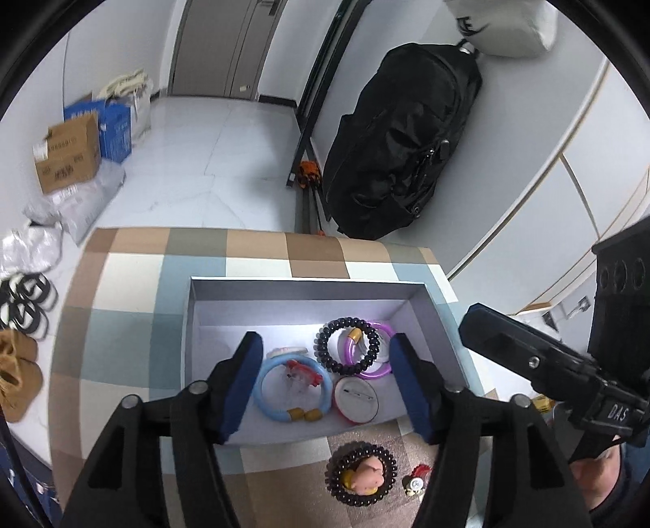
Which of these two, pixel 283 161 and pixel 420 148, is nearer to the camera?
pixel 420 148

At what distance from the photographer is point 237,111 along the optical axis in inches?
60.30

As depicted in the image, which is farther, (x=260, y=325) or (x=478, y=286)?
(x=478, y=286)

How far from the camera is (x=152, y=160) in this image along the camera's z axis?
35.65 inches

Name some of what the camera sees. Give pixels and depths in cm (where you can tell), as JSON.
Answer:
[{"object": "open grey box", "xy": [309, 284], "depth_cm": 16.4}, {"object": "black bead bracelet", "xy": [349, 347]}, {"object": "round pink-rimmed badge", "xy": [358, 400], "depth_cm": 17.5}, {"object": "purple bangle", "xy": [380, 358]}, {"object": "black bag", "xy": [398, 154], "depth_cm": 37.1}, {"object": "blue bangle", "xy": [291, 388]}]

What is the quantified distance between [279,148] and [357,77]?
0.67 metres

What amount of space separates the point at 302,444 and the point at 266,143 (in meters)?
1.51

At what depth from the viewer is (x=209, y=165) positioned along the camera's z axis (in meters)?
1.00

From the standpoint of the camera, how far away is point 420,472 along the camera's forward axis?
0.487 ft

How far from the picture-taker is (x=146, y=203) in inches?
29.31

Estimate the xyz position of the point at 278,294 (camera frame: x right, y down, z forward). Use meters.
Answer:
(-0.031, 0.012, 0.166)

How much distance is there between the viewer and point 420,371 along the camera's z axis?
0.261 feet

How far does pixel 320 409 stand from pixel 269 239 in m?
0.17

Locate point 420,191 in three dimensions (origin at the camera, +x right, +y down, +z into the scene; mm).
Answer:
(175, -157, 416)

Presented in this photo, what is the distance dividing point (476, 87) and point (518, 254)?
1.203 feet

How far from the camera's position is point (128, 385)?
0.12 m

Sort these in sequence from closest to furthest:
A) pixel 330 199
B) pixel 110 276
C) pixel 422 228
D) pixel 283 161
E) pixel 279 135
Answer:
pixel 110 276, pixel 422 228, pixel 330 199, pixel 283 161, pixel 279 135

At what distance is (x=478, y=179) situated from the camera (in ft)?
1.17
